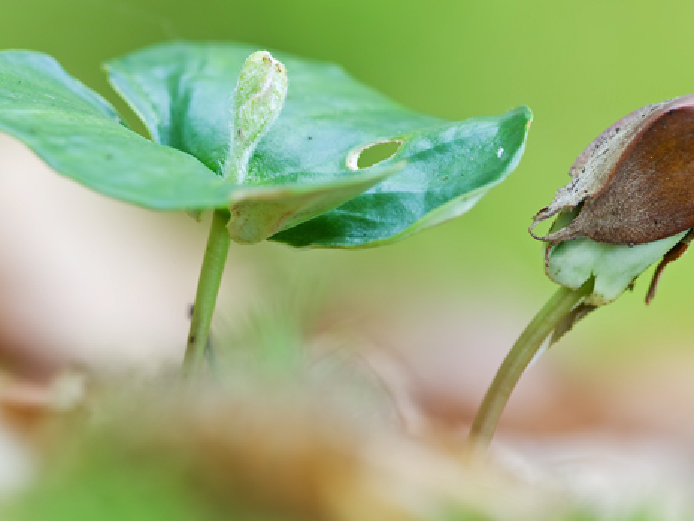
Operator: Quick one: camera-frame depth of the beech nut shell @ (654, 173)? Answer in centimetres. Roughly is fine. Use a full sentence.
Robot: The estimated depth of the beech nut shell @ (654, 173) from the camera is 7 cm.
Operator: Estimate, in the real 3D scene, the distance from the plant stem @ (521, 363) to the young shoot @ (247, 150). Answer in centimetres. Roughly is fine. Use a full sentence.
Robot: Measured in 3D, the distance from the plant stem @ (521, 363) to the young shoot @ (247, 150) is 3 cm.
